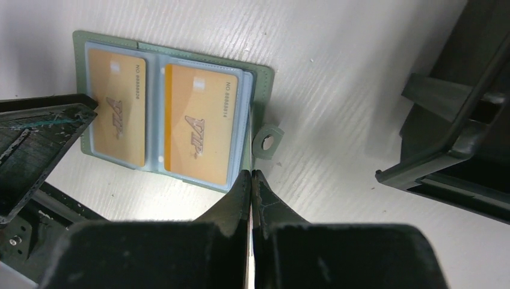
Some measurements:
Prompt: So how long's the card at (117, 69)?
A. 9 centimetres B. 15 centimetres
Response: A

